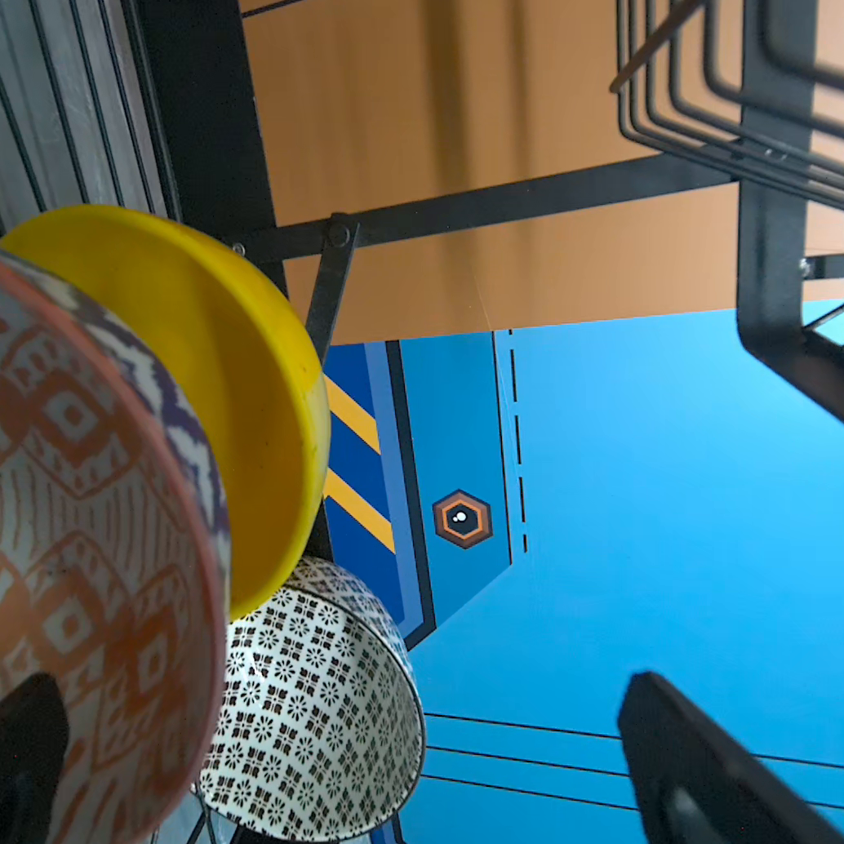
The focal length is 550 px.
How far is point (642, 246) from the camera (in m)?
0.323
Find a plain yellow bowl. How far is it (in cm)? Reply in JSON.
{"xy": [189, 295], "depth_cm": 13.6}
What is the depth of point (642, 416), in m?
0.354
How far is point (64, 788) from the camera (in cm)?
10.8
